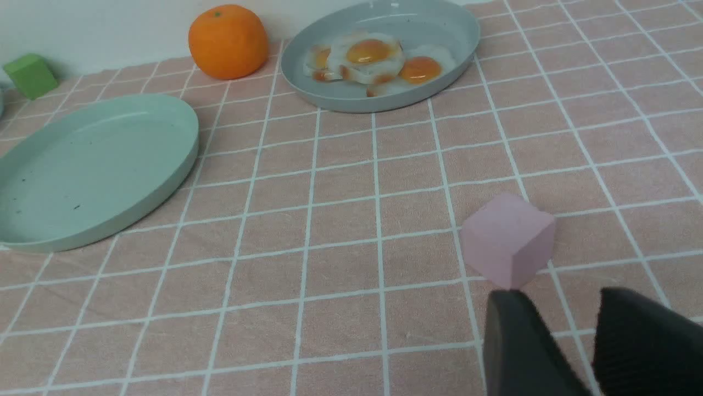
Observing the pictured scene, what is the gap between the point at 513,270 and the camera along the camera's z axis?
25.7 cm

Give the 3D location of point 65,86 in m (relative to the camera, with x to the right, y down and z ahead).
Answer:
(-0.338, -0.137, 0.569)

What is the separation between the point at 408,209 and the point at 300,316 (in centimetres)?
10.1

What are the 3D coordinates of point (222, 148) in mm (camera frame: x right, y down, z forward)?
(-119, -50, 425)

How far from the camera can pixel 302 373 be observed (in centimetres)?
26.0

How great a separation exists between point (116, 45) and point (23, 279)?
317 millimetres

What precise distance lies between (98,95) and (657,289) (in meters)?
0.538

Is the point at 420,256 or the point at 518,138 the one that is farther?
the point at 518,138

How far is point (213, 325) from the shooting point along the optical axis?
0.960ft

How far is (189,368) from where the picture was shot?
0.274 m

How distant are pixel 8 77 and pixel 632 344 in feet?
2.298

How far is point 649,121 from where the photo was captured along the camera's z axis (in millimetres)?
351

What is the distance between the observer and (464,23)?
48.1cm

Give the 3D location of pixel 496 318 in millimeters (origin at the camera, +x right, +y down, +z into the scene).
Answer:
(26, 22, 98)

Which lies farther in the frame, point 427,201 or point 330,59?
point 330,59

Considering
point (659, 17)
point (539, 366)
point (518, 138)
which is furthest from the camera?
point (659, 17)

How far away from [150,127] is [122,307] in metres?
0.205

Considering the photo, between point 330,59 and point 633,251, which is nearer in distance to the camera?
point 633,251

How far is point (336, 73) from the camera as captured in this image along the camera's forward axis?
1.502ft

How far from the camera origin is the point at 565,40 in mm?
450

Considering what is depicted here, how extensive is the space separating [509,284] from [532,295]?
15 millimetres

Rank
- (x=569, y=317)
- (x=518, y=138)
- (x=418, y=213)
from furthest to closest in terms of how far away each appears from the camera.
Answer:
(x=518, y=138)
(x=418, y=213)
(x=569, y=317)

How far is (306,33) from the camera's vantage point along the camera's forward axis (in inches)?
20.16
